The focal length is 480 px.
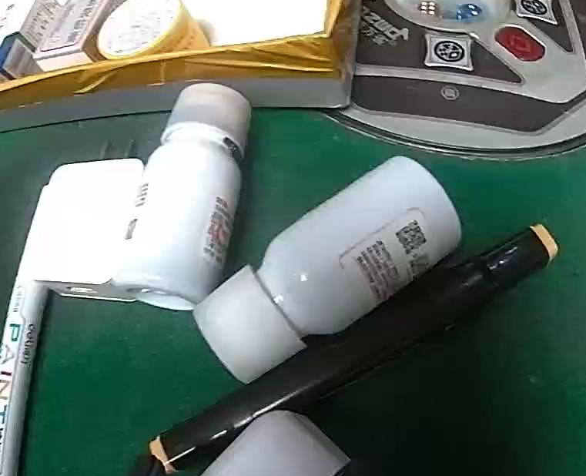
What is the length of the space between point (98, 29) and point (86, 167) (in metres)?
0.07

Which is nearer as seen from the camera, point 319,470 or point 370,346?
point 319,470

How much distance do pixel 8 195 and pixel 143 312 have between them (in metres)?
0.11

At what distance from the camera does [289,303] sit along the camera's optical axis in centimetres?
12.7

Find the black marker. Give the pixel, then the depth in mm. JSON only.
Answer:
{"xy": [358, 341], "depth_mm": 130}

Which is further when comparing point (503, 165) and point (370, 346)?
point (503, 165)

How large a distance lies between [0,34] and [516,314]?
27.6cm

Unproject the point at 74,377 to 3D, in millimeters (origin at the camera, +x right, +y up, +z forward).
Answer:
(-84, -51, 162)

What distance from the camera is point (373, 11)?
0.21 metres

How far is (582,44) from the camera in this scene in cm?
18.1

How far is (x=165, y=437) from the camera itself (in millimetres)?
130

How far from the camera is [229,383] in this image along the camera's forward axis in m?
0.15

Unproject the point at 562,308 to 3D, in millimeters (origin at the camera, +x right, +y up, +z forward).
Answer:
(91, -19, 140)

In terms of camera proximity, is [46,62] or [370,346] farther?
[46,62]

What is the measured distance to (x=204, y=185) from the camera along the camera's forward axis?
0.15 metres

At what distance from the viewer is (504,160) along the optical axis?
0.17 meters

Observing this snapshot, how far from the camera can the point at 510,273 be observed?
135 millimetres

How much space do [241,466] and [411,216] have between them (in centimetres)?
7.9
